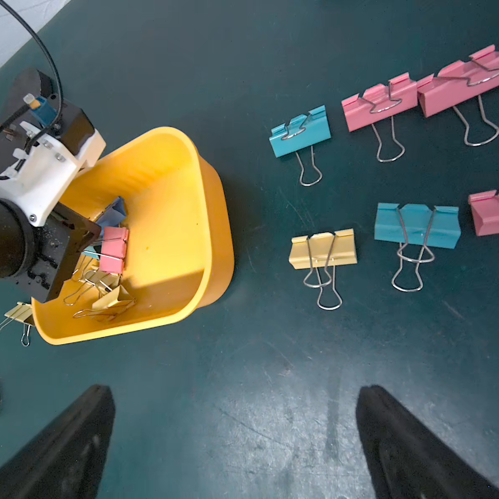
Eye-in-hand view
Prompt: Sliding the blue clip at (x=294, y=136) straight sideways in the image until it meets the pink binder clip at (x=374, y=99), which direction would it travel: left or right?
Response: Right.

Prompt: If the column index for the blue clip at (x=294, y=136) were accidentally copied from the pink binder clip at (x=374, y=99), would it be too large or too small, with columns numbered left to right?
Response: Too large.

